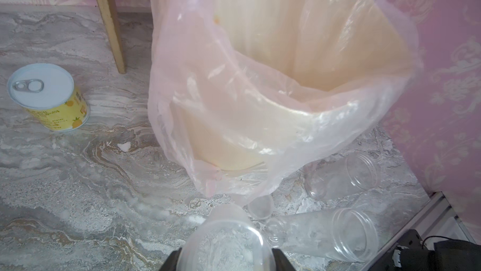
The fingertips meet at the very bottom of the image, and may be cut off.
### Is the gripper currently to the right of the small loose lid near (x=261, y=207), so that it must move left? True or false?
False

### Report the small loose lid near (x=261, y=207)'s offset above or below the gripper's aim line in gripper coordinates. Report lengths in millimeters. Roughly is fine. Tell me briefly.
Go 161 millimeters down.

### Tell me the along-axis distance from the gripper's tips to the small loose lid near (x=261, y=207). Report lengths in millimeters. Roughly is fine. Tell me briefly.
216 millimeters.

